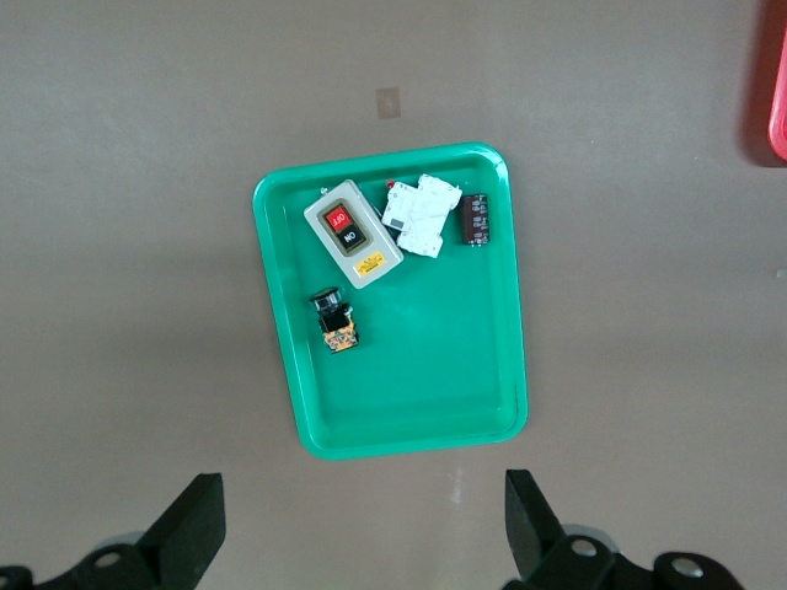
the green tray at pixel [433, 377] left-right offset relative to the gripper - 5.2 cm right
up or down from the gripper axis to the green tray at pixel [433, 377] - down
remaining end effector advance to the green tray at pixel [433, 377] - 38.8 cm
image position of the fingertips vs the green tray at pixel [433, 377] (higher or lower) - lower
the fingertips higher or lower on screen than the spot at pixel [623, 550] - higher
